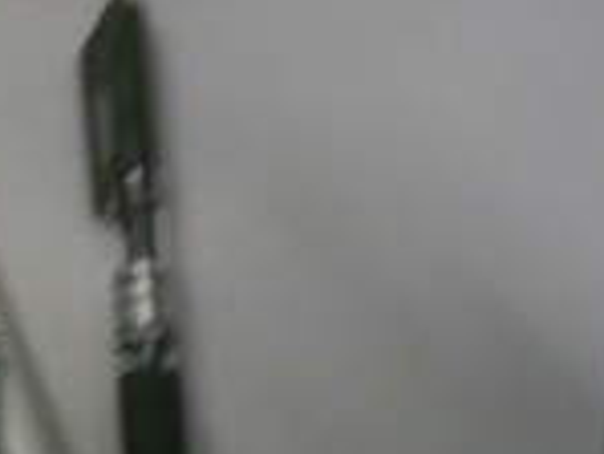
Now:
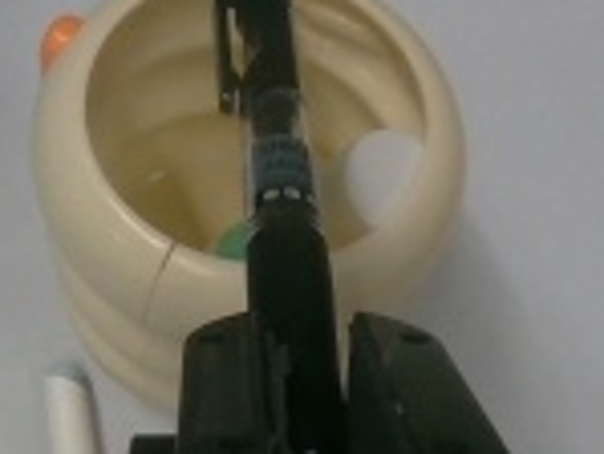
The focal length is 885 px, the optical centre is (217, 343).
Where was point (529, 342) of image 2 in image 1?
out of view
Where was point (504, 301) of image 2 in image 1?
out of view
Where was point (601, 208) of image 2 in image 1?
out of view
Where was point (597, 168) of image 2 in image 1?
out of view
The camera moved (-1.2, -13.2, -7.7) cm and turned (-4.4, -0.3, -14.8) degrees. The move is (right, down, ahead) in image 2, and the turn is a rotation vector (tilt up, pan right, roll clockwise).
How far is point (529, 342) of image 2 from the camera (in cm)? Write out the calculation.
Match in image 1: out of view, so can't triangulate
Depth ≈ 29.0 cm
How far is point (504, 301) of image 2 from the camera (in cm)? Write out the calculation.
Match in image 1: out of view, so can't triangulate
Depth ≈ 29.5 cm
